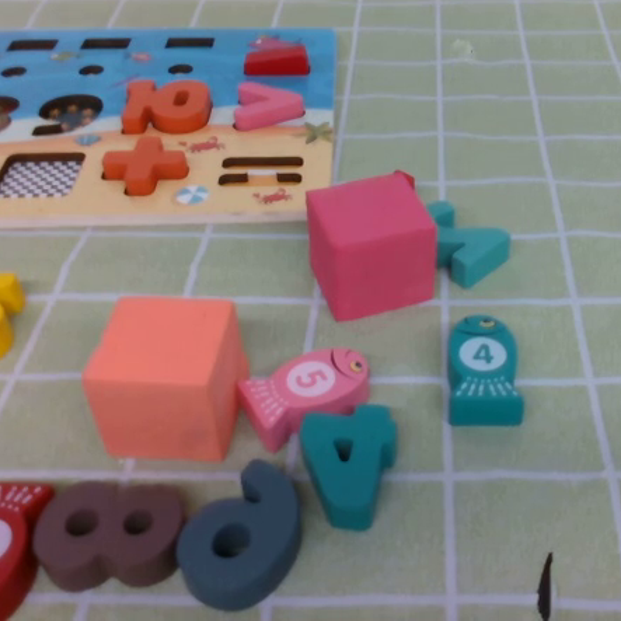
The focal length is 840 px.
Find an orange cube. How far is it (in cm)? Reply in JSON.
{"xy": [167, 365], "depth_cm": 24.0}
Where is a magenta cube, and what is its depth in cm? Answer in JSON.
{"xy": [372, 229], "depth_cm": 28.8}
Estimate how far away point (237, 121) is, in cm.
39.9
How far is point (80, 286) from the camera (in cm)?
32.0
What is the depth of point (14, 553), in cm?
22.0
